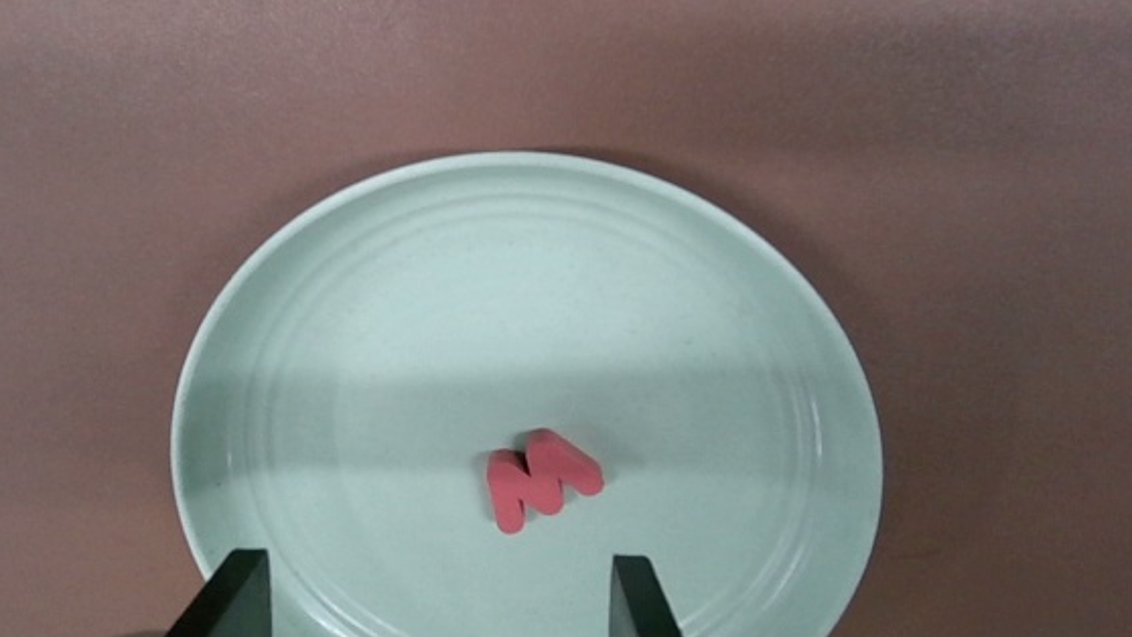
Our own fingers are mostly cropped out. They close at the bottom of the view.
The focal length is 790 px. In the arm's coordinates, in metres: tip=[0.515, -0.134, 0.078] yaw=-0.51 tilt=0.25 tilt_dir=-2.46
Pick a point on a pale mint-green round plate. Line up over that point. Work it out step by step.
Pale mint-green round plate: at (362, 325)
Spot straight below the gripper: (480, 432)
Error right in the image ~ -0.035 m
Error up in the image ~ 0.033 m
Image right, in the arm's axes = (cos(yaw), sin(yaw)) = (cos(-0.51), sin(-0.51)) = (0.873, -0.488)
Image up, in the arm's axes = (-sin(yaw), cos(yaw)) = (0.488, 0.873)
Move = error right * image right + error up * image up = -0.035 * (0.873, -0.488) + 0.033 * (0.488, 0.873) = (-0.014, 0.046) m
New position = tip + move = (0.515, -0.134) + (-0.014, 0.046) = (0.501, -0.088) m
Length of the move = sqrt((-0.014)**2 + 0.046**2) = 0.048 m
Lined up before the move (within 0.02 m)? 0.048 >= 0.02, so no
